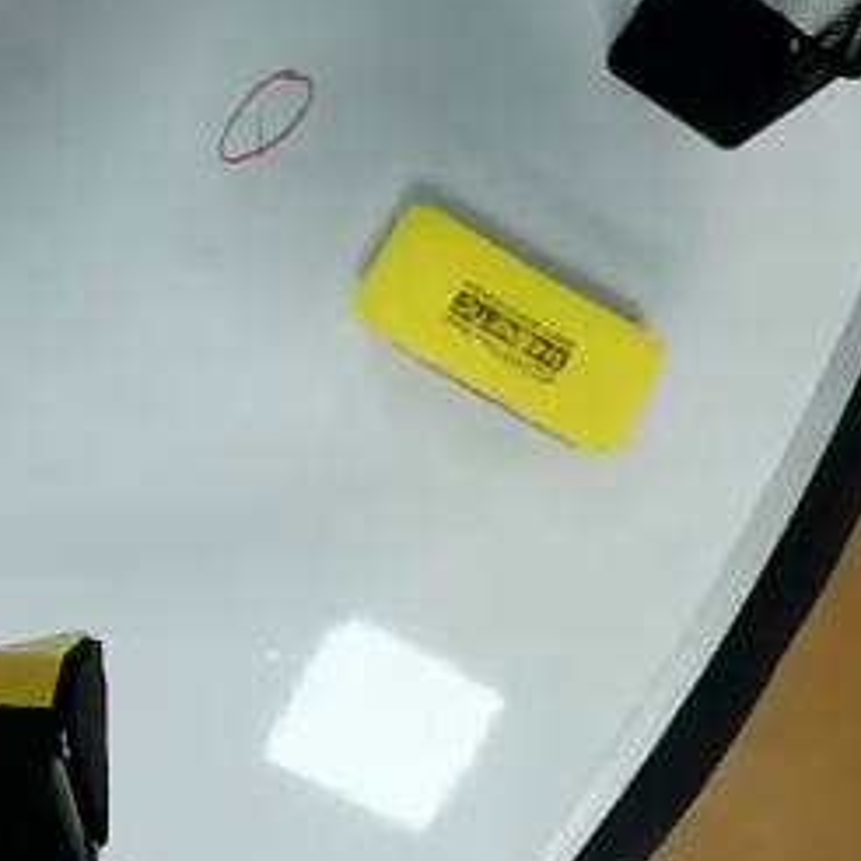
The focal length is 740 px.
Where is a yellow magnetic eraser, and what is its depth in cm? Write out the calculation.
Position in the image: (453, 299)
Edge pixels: (380, 255), (643, 409)
Size in the image = √((643 - 380)² + (409 - 255)²) = 305 px
Real size ≈ 11.1 cm
Depth = focal length · real size / size in the image = 740 · 11.1 / 305 = 26.9 cm
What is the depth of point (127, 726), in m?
0.249
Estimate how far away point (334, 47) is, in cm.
28.9
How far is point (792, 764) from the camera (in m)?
1.108
